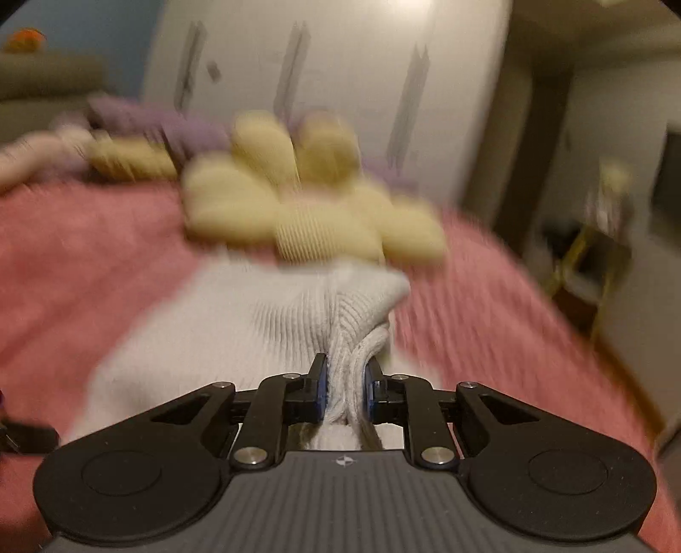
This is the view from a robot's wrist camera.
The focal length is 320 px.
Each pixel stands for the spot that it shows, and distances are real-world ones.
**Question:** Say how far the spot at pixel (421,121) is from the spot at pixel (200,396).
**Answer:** Around 2114 mm.

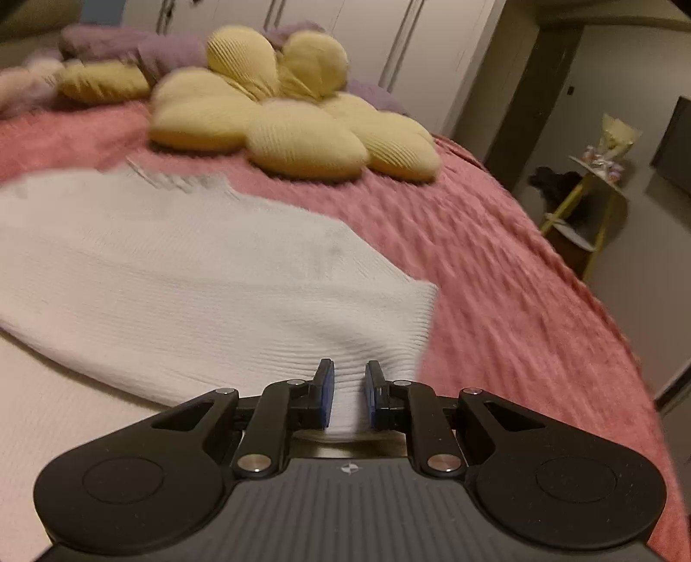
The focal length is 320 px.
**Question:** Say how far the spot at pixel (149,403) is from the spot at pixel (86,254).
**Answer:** Around 131 mm.

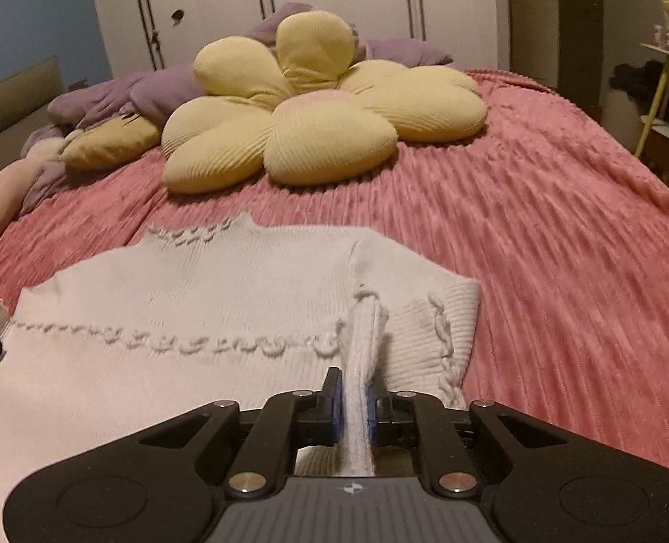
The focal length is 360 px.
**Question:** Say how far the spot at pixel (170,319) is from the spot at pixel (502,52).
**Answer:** Around 2083 mm.

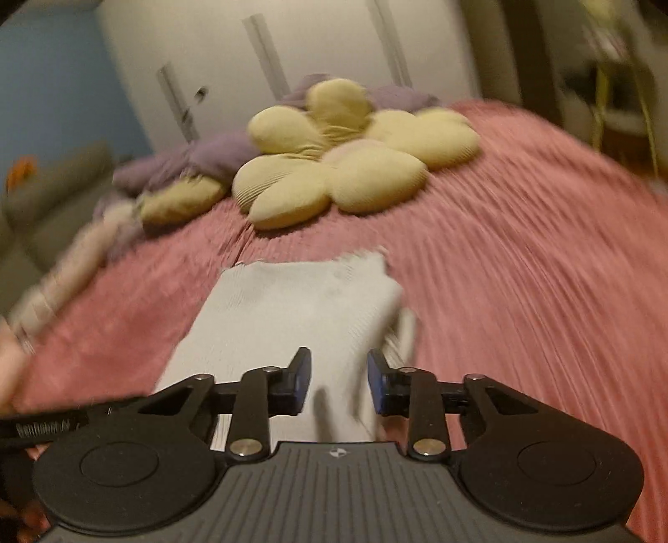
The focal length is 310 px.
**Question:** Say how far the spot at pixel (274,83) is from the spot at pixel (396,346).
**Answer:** Around 2133 mm.

